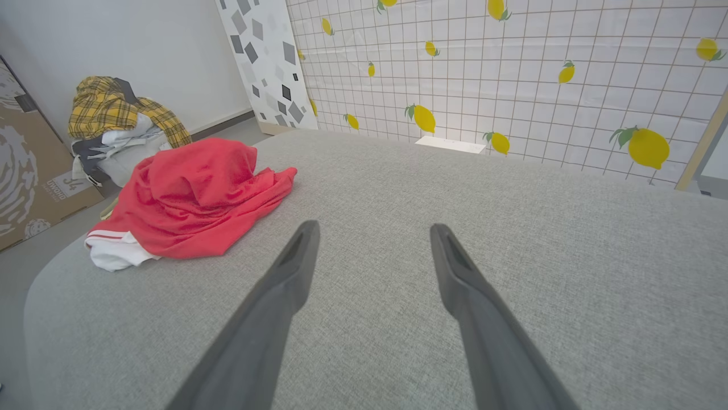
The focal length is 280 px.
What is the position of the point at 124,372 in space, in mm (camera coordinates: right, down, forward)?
(-181, 129, 202)

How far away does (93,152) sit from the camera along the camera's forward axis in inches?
45.33

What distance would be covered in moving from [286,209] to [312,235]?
233 millimetres

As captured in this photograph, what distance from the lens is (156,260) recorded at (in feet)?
0.950

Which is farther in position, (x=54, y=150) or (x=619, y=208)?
(x=54, y=150)

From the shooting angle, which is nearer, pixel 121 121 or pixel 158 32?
pixel 121 121

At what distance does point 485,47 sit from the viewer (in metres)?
0.737

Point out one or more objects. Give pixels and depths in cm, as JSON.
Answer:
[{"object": "garment", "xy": [193, 200], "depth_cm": 29.7}]

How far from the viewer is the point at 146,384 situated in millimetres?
191

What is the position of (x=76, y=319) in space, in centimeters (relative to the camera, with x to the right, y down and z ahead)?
(-27.2, 11.1, 25.0)

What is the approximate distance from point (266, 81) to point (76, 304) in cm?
136.7

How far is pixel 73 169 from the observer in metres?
1.256

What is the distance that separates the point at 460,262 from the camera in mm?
88

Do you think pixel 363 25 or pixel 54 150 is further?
pixel 54 150

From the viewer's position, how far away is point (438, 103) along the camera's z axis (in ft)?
2.976

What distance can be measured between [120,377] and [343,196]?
246 millimetres

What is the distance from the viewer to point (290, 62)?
1222 millimetres

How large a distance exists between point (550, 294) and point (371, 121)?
1013 millimetres
